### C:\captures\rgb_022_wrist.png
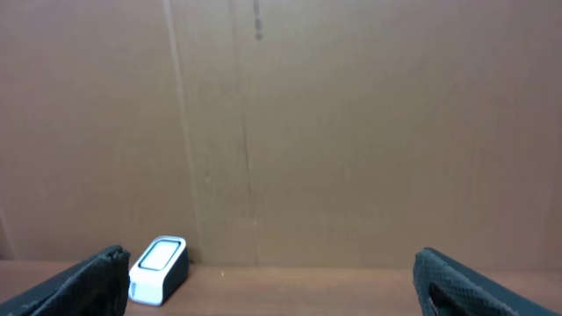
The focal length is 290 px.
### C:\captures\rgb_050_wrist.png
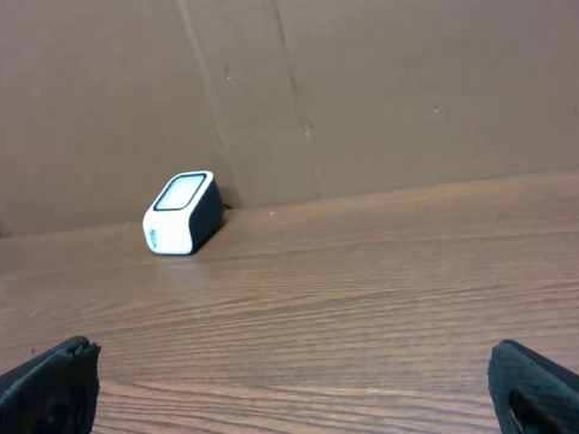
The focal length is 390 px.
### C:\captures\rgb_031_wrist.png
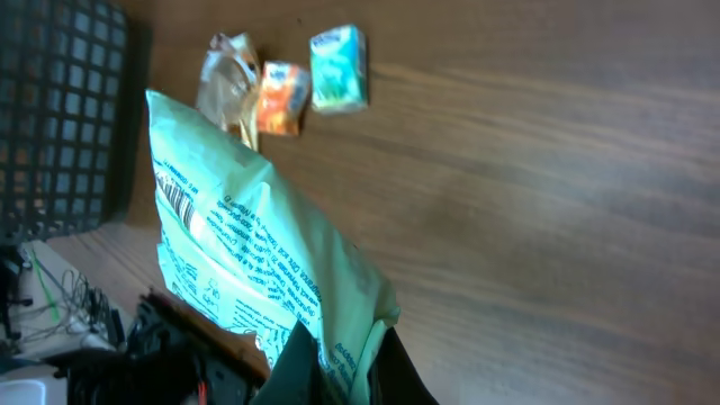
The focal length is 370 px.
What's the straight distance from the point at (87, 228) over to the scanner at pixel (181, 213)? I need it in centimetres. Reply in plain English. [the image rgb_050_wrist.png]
Around 36.1 cm.
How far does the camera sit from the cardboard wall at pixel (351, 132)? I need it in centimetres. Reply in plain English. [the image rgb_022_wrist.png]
Roughly 58.8 cm from the viewpoint.
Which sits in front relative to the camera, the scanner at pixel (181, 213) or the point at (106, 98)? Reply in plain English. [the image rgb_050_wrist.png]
The scanner at pixel (181, 213), I think.
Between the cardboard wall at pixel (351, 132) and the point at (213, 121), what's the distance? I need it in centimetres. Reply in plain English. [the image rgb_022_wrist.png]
Roughly 29.9 cm.
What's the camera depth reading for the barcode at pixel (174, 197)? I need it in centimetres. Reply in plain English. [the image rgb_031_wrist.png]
Somewhere near 9.8 cm.
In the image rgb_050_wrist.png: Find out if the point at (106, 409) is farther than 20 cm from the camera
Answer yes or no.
yes
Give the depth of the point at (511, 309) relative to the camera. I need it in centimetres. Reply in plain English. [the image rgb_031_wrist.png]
About 28.6 cm from the camera.
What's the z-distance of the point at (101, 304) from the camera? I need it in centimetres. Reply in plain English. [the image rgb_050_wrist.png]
It's roughly 52.4 cm from the lens.
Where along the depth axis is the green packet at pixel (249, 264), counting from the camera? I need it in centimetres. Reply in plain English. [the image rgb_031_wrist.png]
Roughly 9.1 cm from the viewpoint.
